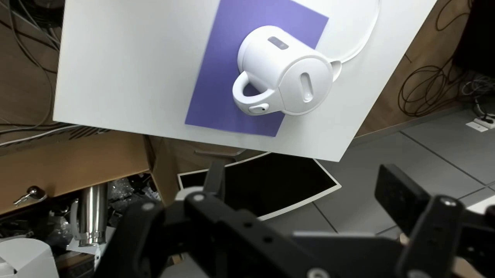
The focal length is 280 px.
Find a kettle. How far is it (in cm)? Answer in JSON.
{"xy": [267, 58], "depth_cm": 51.8}
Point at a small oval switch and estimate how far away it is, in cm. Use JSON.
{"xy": [258, 108], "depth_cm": 50.8}
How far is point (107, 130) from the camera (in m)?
1.146
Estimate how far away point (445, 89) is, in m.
2.137
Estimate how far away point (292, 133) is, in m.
0.804
